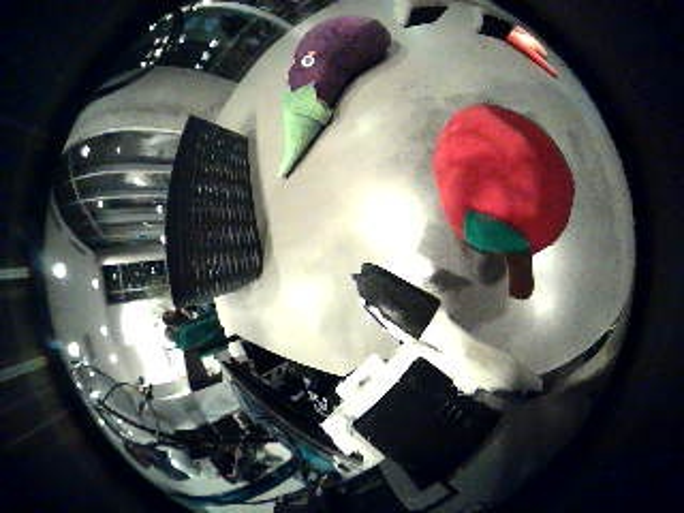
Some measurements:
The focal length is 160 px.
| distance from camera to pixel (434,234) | 10.6cm |
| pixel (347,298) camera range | 15.4cm |
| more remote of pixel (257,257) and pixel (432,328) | pixel (257,257) |
